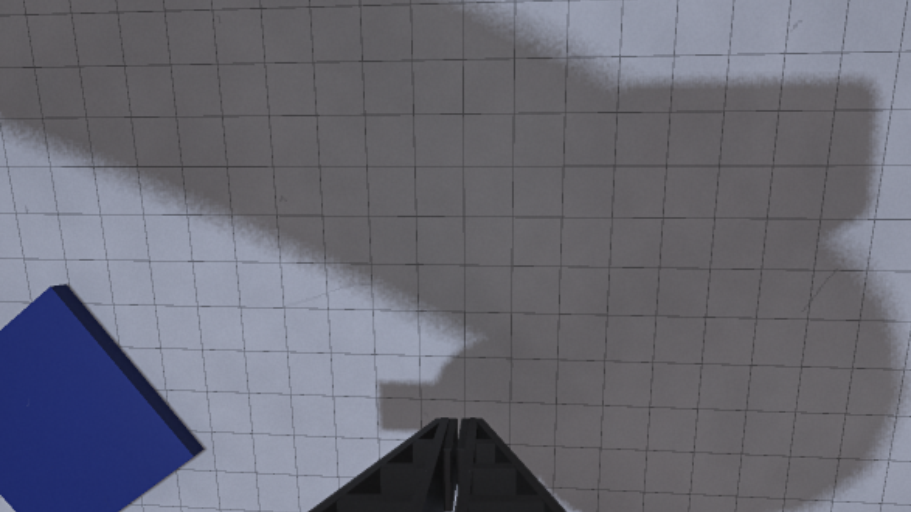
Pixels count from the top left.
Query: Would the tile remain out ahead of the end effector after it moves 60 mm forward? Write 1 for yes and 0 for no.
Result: 0
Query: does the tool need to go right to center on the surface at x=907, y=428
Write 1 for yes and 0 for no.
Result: 1
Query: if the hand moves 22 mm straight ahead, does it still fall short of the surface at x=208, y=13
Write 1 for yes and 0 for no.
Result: 1
